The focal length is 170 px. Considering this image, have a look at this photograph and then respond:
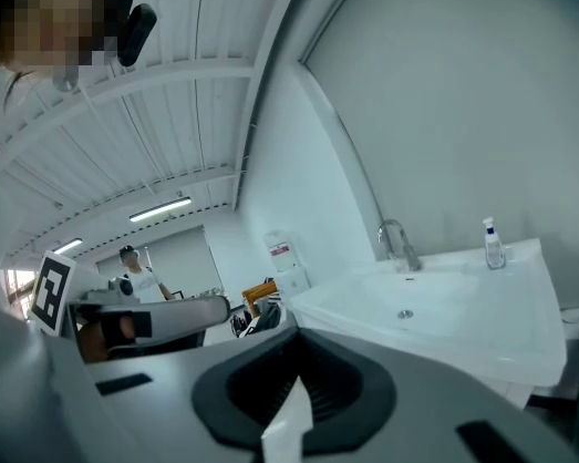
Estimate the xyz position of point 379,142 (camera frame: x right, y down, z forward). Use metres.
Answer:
(0.506, -0.530, 0.840)

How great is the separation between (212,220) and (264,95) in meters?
3.434

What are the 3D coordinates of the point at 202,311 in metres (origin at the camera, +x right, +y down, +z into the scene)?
(-0.067, 0.059, 0.112)

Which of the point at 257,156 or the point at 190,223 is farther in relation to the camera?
the point at 190,223

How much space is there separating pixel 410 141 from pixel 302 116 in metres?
0.813

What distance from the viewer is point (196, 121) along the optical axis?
69.15 inches

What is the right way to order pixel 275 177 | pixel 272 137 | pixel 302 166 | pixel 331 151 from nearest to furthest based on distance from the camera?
pixel 331 151, pixel 302 166, pixel 272 137, pixel 275 177

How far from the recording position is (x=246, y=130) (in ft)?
6.636

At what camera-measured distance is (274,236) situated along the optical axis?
1840 mm

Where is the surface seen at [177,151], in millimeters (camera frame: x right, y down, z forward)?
(-1582, -1147, 2069)

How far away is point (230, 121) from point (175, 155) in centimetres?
94.0

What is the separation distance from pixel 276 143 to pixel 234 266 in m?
3.393

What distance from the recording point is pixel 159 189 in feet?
7.922

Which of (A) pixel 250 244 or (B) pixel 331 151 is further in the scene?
(A) pixel 250 244

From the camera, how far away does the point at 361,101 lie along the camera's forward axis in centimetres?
84.8

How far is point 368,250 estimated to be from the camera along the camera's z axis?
940 millimetres

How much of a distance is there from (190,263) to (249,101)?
376.7 centimetres

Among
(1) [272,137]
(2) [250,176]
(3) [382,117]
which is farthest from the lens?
(2) [250,176]

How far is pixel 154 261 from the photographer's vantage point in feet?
11.613

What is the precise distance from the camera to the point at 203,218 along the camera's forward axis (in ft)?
13.875

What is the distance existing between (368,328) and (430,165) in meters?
0.784

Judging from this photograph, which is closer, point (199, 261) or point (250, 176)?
point (250, 176)

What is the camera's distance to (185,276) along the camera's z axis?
3763 mm
